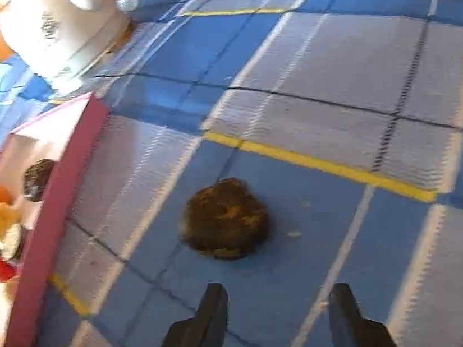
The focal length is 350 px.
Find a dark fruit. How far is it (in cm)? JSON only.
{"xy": [226, 218], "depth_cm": 17.5}
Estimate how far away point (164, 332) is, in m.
0.184
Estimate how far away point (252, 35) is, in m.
0.296
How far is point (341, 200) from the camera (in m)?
0.189
